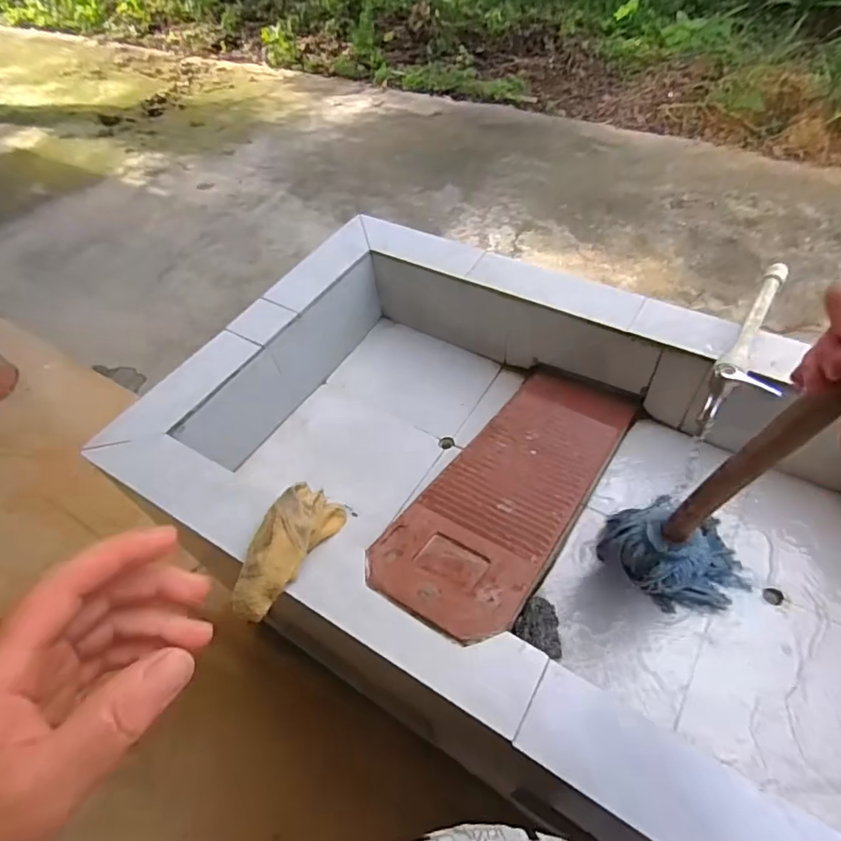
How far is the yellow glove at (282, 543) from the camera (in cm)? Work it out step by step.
Opposite edges: (325, 495), (231, 604)
True size: about 17.1 cm
Apparent size = sqrt((325 - 231)^2 + (604 - 495)^2) = 144 px
Focal length: about 520 px
Depth = focal length * true size / apparent size = 520 * 17.1 / 144 = 61.8 cm
